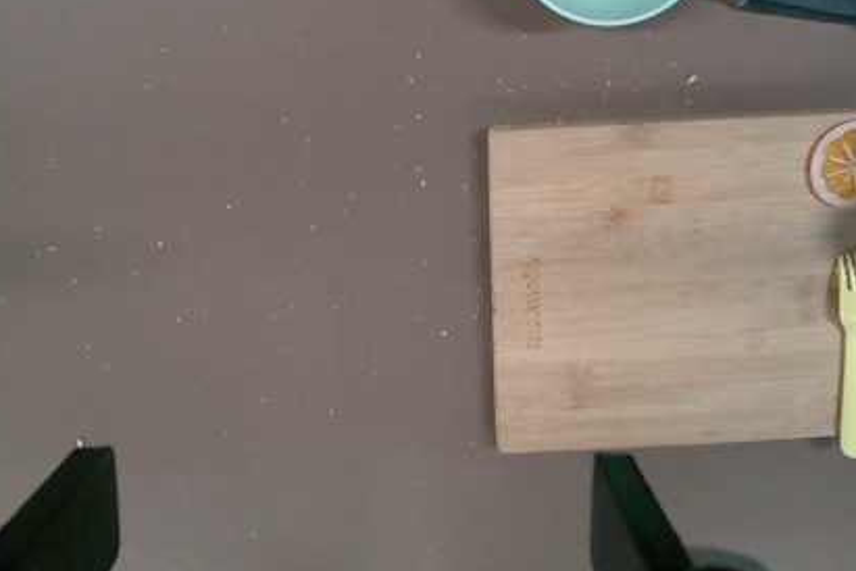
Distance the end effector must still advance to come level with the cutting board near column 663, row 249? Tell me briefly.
Looks like 364 mm.

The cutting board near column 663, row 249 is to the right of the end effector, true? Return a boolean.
True

